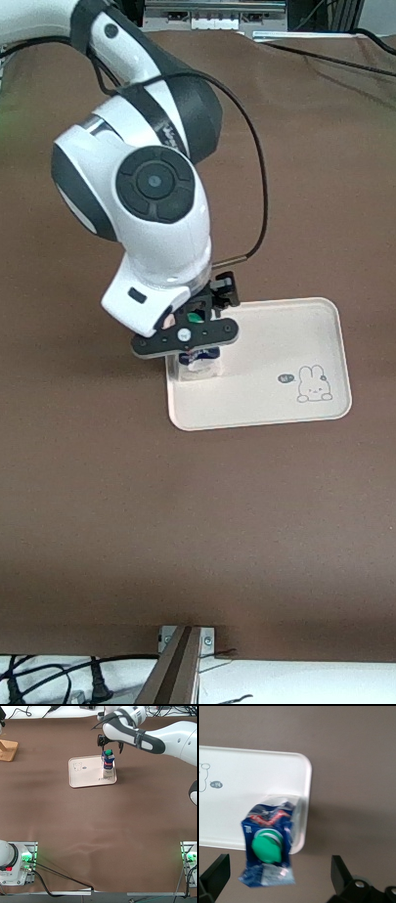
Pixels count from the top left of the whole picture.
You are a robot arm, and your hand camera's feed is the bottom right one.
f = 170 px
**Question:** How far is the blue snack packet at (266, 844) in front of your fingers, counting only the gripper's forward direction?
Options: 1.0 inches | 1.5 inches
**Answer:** 1.5 inches

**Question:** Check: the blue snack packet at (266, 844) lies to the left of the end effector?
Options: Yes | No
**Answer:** Yes

